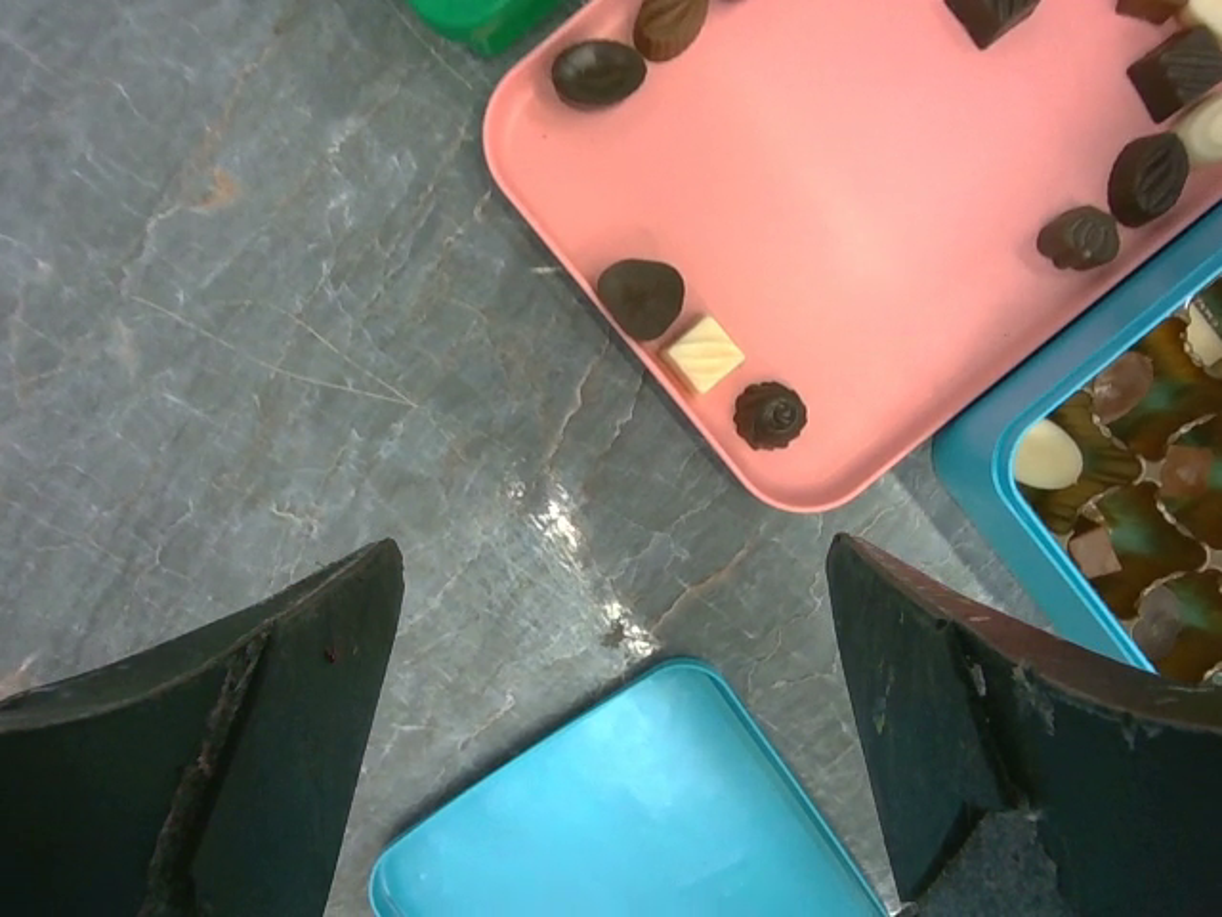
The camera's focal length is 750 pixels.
Operator: If this image were rotated 180 degrees, on which side of the blue lid would the dark chocolate seen at [1148, 176] be, right or left?
Robot: Left.
Operator: In a coordinate system for this image where y increases upward, would the white square chocolate seen at [701, 354] get a lower y value than the blue lid?
Robot: No.
Operator: If paper is unrolled rightward across the image from beyond both, which of the dark chocolate seen at [1148, 176] or the blue lid vanishes under it second?
Robot: The dark chocolate.
Operator: Which side of the frame should the arm head for if it wants to avoid the pink tray seen at [846, 172]: left or right?
Robot: Left.
